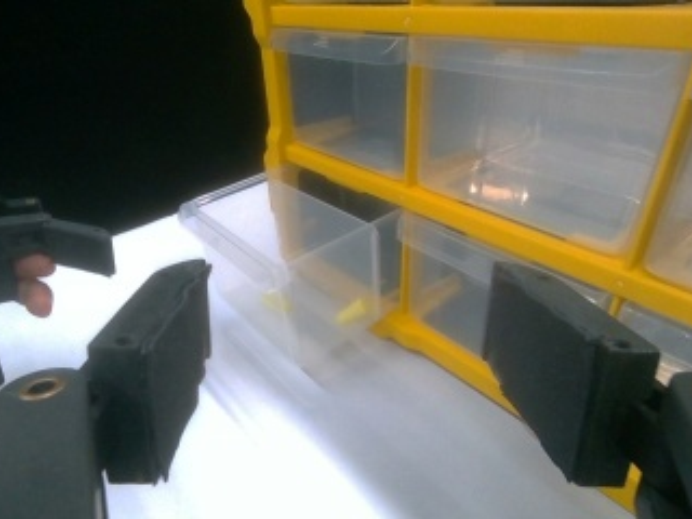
Estimate how far from the lens the cabinet at pixel x=537, y=130 is. Roughly is fine.
22 cm
Estimate how far from the lens pixel x=546, y=24 is. Roughly is fine.
19 cm
Estimate how far from the lens pixel x=643, y=312 is. Roughly is fine.
21 cm
